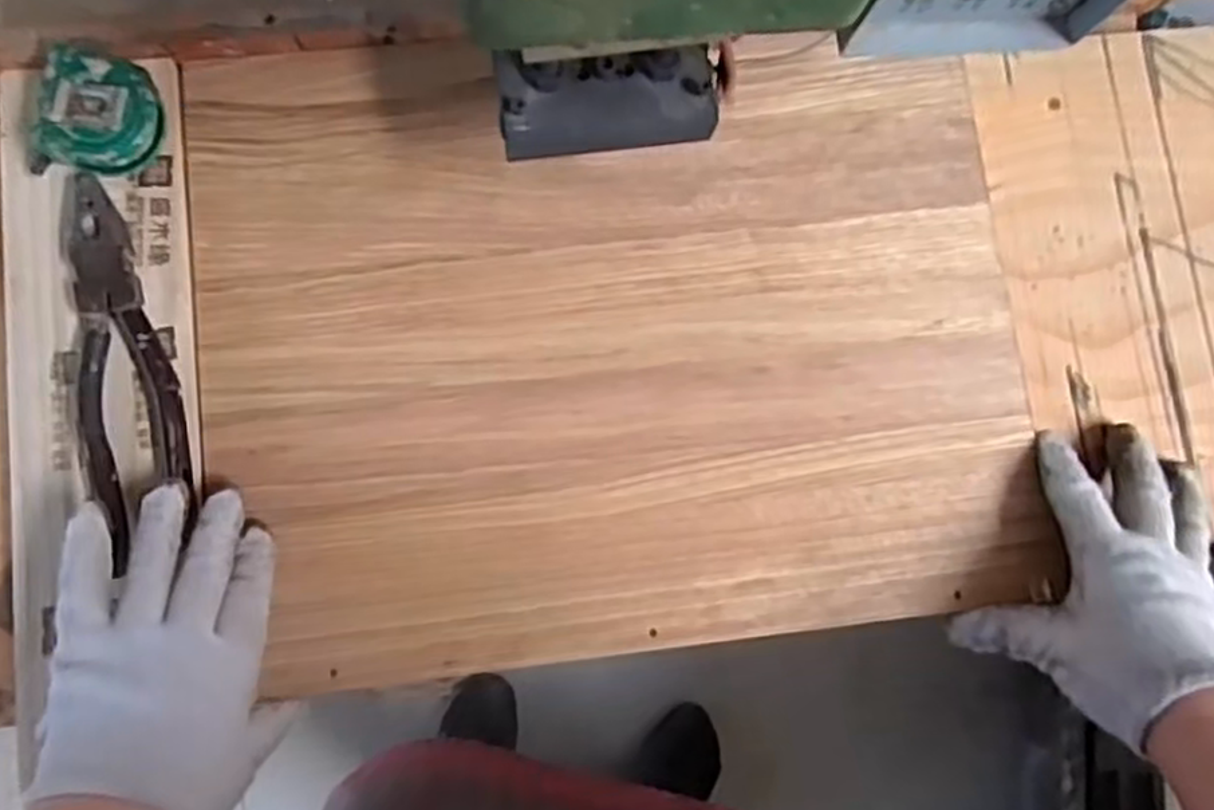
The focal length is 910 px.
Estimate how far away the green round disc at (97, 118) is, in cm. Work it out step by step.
Edge pixels: (29, 125), (165, 124)
Actual size ~ 7.0 cm
Size in the image = sqrt((165 - 29)**2 + (125 - 124)**2) = 136 px
Depth = focal length * actual size / size in the image = 910 * 7.0 / 136 = 46.8 cm
